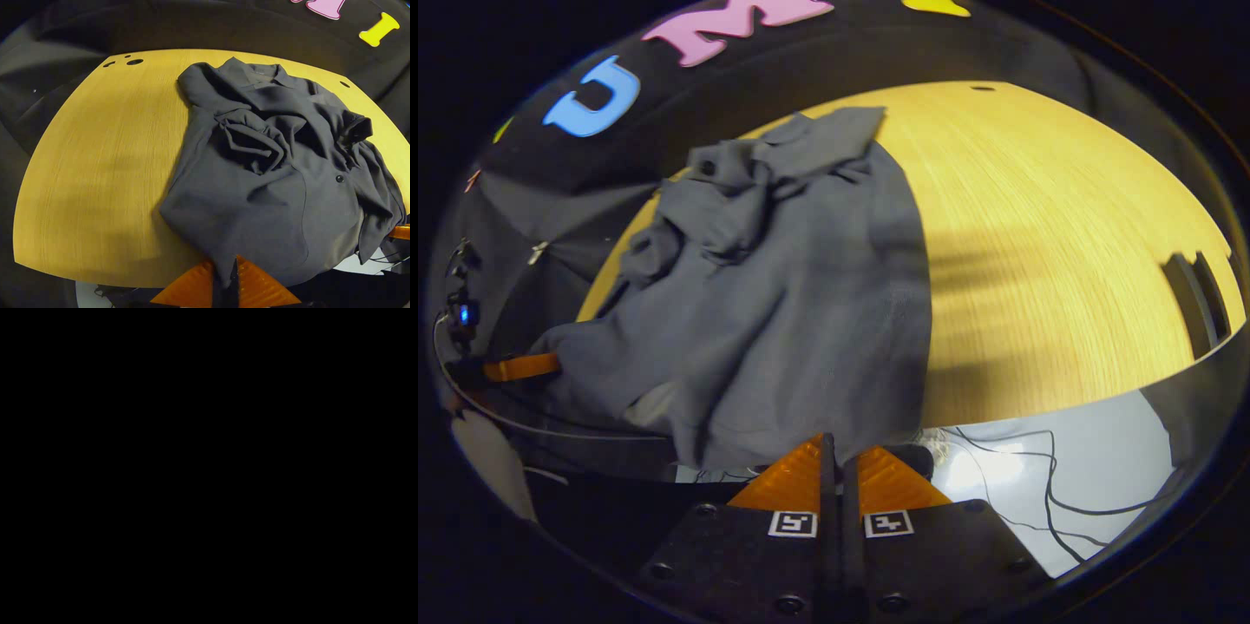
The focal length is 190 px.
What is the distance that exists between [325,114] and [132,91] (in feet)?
1.32

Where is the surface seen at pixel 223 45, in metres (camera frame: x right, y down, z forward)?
(0.053, -0.466, 0.593)

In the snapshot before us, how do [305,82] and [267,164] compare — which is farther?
[305,82]

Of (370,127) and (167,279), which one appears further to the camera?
(370,127)

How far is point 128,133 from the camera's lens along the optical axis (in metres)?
0.31

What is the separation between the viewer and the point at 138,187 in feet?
0.77

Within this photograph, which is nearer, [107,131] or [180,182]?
[180,182]

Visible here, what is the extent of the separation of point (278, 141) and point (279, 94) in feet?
0.34

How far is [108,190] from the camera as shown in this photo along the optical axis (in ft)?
0.75

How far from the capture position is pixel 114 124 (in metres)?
0.33

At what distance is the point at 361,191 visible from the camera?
189mm

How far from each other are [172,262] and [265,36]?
77.3 cm

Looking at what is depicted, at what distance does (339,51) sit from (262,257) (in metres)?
0.81

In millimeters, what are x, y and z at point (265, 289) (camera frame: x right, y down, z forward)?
(33, 89, 78)

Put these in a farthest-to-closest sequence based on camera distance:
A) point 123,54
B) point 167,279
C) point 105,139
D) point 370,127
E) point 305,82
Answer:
point 123,54 → point 305,82 → point 105,139 → point 370,127 → point 167,279

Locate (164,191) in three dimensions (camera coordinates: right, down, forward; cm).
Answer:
(-5.3, 5.3, 23.1)

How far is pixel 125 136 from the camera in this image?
11.94 inches

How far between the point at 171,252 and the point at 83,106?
0.41 meters

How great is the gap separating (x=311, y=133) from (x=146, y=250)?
269mm

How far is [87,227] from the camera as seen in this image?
0.19 metres

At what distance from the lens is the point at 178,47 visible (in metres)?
0.60

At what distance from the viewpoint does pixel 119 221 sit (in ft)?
0.65

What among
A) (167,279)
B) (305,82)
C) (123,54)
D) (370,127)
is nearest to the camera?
(167,279)
